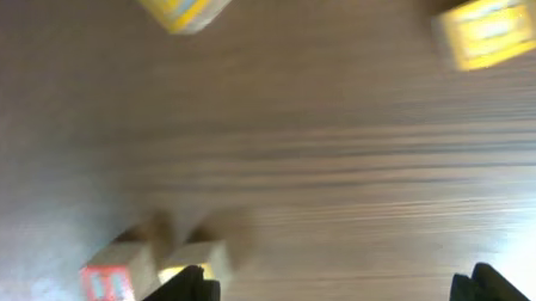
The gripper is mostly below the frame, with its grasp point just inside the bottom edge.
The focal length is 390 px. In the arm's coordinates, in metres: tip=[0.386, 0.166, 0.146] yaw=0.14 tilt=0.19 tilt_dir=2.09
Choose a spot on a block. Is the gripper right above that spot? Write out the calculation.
Block: at (492, 29)
Spot straight below the gripper: (331, 141)
Gap right in the image ≈ 0.078 m
Gap up in the image ≈ 0.066 m
Image right, in the arm's axes = (cos(yaw), sin(yaw)) = (cos(0.14), sin(0.14)) = (0.990, 0.140)
Image up, in the arm's axes = (-sin(yaw), cos(yaw)) = (-0.140, 0.990)
Move = gap right · image right + gap up · image up = 0.078 · (0.990, 0.140) + 0.066 · (-0.140, 0.990) = (0.068, 0.076) m
New position = tip + move = (0.386, 0.166) + (0.068, 0.076) = (0.454, 0.242) m
Length of the move = √(0.068² + 0.076²) = 0.102 m
Lined up (within 0.02 m)? 0.102 ≥ 0.02, so no
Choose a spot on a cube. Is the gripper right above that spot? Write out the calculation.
Cube: at (118, 274)
Spot straight below the gripper: (331, 141)
Gap right in the image ≈ -0.135 m
Gap up in the image ≈ -0.084 m
Image right, in the arm's axes = (cos(yaw), sin(yaw)) = (cos(0.14), sin(0.14)) = (0.990, 0.140)
Image up, in the arm's axes = (-sin(yaw), cos(yaw)) = (-0.140, 0.990)
Move = gap right · image right + gap up · image up = -0.135 · (0.990, 0.140) + (-0.084) · (-0.140, 0.990) = (-0.122, -0.102) m
New position = tip + move = (0.386, 0.166) + (-0.122, -0.102) = (0.264, 0.064) m
Length of the move = √((-0.122)² + (-0.102)²) = 0.159 m
Lined up (within 0.02 m)? 0.159 ≥ 0.02, so no
